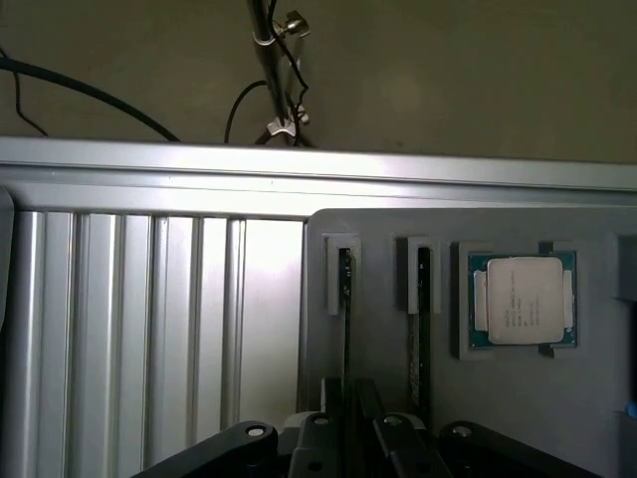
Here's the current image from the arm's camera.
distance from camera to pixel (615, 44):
1.12 meters
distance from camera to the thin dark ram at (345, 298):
0.18 meters
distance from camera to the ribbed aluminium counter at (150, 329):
0.20 meters
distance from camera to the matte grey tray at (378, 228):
0.20 meters
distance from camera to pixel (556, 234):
0.20 meters
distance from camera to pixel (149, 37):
1.05 meters
